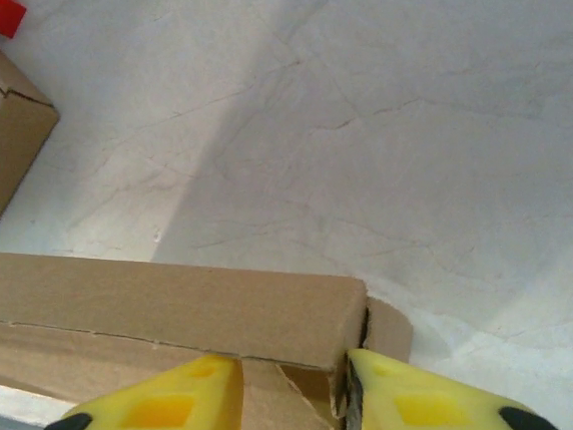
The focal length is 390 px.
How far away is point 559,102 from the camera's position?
0.206 m

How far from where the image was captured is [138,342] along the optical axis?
92 millimetres

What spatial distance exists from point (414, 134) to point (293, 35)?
0.346 feet

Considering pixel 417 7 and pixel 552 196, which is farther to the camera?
pixel 417 7

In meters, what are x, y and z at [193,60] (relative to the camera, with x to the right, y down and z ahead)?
(-0.068, -0.113, 0.290)

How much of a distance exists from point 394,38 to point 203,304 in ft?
0.682

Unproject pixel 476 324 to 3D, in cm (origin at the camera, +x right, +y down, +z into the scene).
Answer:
(10.4, 6.0, 21.5)

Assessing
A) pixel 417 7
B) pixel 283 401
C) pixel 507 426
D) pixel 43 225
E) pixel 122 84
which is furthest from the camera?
pixel 43 225

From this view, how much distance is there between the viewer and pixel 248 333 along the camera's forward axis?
0.088m

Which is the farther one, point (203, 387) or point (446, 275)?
point (446, 275)

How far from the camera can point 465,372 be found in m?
0.215

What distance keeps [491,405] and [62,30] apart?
407mm

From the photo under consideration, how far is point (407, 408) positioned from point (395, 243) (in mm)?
169

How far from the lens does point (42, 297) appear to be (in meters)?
0.114

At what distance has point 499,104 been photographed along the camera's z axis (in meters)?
0.216

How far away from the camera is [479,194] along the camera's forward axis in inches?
8.56

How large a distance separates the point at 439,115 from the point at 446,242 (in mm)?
73

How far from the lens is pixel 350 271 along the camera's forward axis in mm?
241

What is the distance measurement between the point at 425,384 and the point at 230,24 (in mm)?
274

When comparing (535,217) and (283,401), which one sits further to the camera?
(535,217)

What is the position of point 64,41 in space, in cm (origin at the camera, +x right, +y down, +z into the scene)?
(-19.2, -15.0, 33.9)

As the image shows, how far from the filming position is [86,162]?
0.324m

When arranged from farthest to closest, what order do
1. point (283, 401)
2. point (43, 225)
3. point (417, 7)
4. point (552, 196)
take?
point (43, 225)
point (417, 7)
point (552, 196)
point (283, 401)
